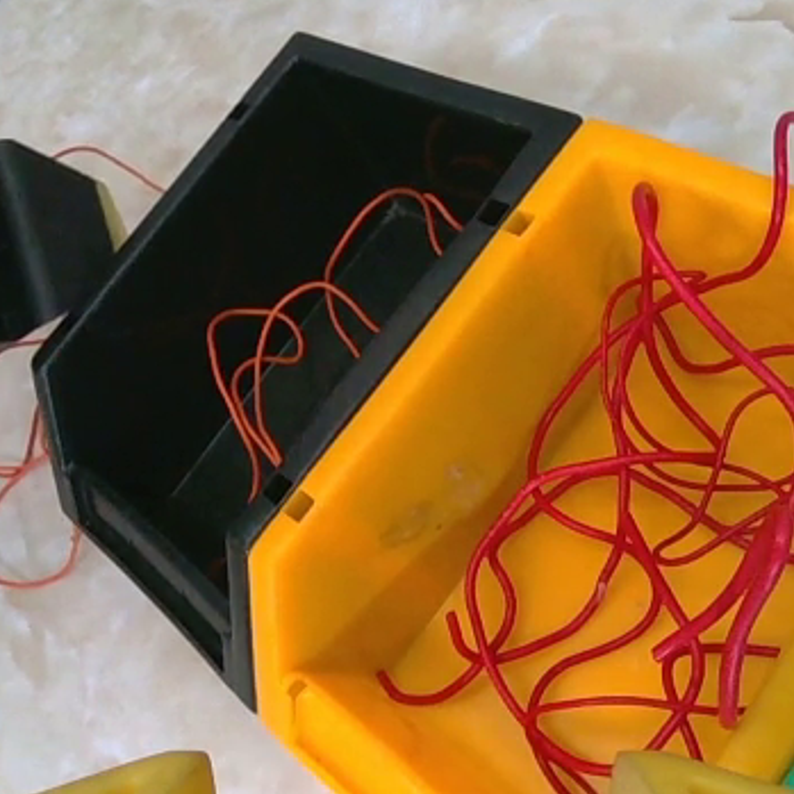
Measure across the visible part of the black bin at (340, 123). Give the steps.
Actual size ~ 18.0 cm
Opposite edges: (124, 570), (404, 67)
Size in the image = sqrt((404 - 124)**2 + (570 - 67)**2) = 576 px
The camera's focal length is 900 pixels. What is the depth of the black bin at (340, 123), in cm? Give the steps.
Depth = focal length * actual size / size in the image = 900 * 18.0 / 576 = 28.1 cm
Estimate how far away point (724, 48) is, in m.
0.319
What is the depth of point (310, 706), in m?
0.230
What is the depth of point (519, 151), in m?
0.249
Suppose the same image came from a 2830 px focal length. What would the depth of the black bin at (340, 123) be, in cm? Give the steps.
Depth = focal length * actual size / size in the image = 2830 * 18.0 / 576 = 88.4 cm
